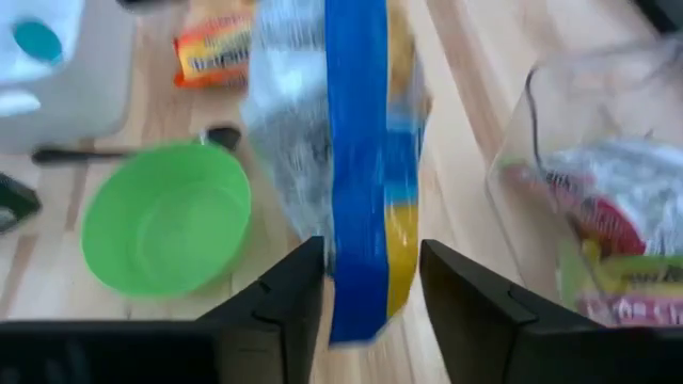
Query: After rotating the photo 90 degrees counterclockwise, is the ramen packet at 335,107 lower or higher than the spoon at 224,134?
Result: higher
Query: During a right-to-left gripper sweep in the camera's view, is the spoon at 224,134 reached after or before the gripper's present spot?
Result: after
Query: Suppose a radar at the camera lens pinged once. Would the echo off the ramen packet at 335,107 arrive after the echo off the spoon at 224,134?
Result: no
